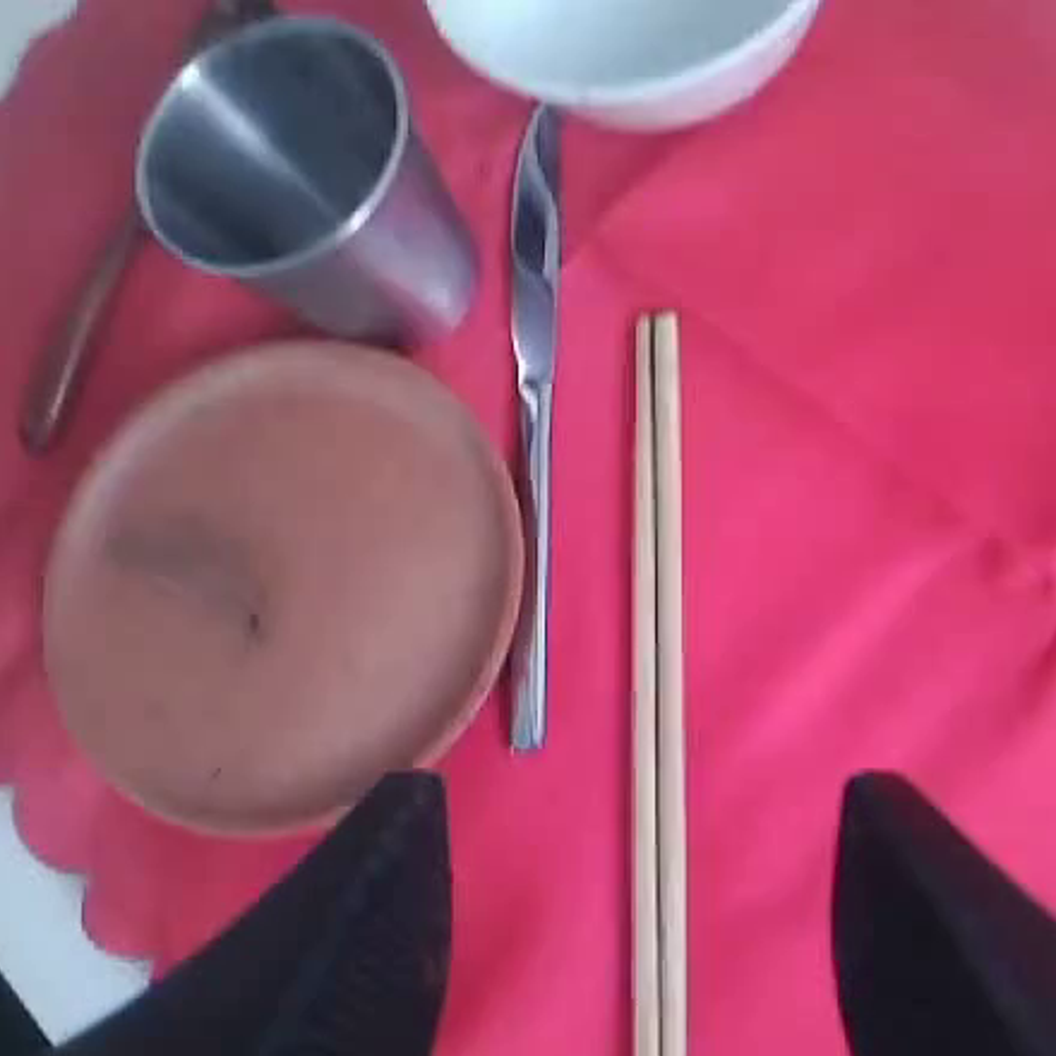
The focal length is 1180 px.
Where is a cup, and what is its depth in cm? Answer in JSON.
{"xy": [289, 178], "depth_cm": 36.3}
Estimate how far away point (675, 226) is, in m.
0.359
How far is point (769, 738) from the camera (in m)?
0.309
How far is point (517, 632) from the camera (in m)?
0.331
